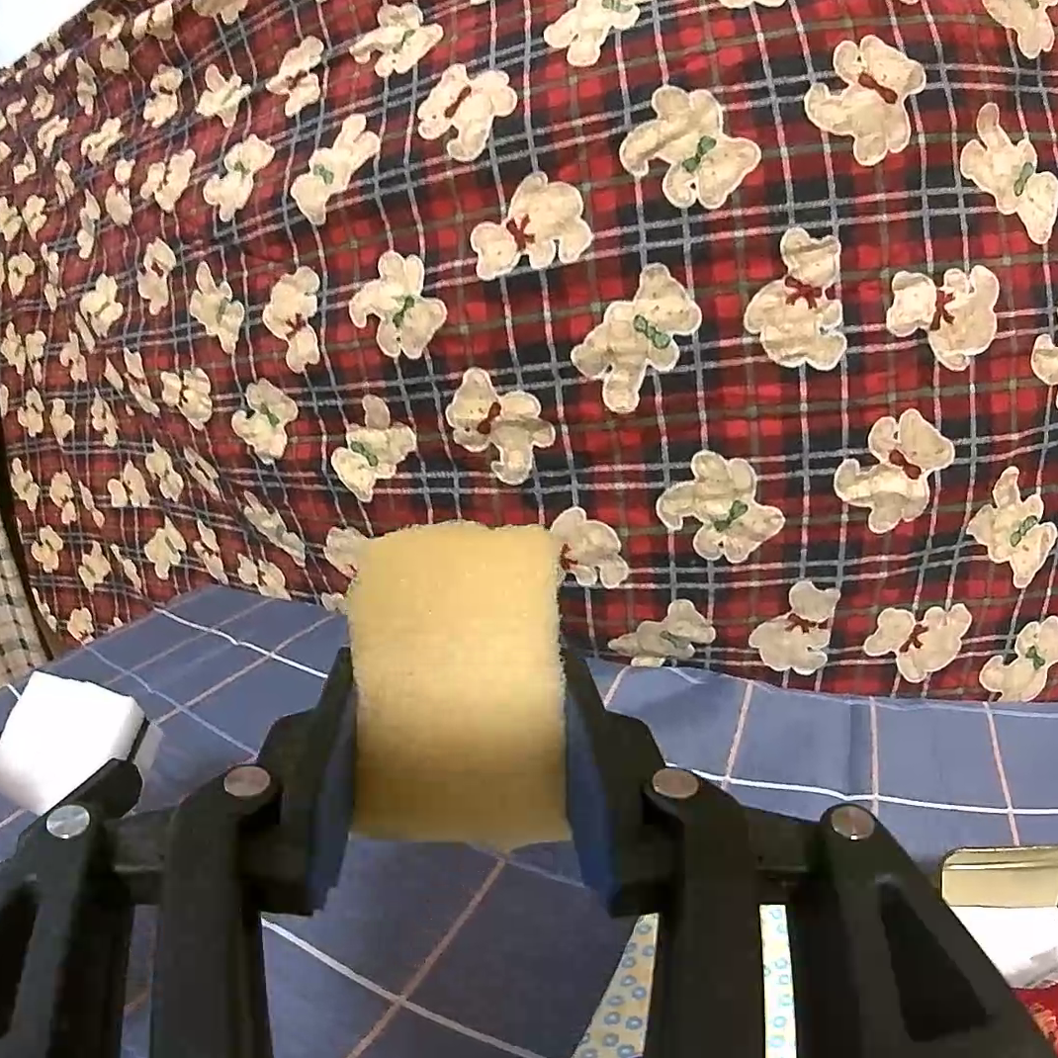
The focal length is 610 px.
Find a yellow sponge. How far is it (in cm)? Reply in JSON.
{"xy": [450, 606], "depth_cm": 11.3}
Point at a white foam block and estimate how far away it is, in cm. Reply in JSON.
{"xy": [65, 727], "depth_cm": 17.3}
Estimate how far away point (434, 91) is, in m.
0.331
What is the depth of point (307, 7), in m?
0.355
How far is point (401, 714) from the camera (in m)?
0.105
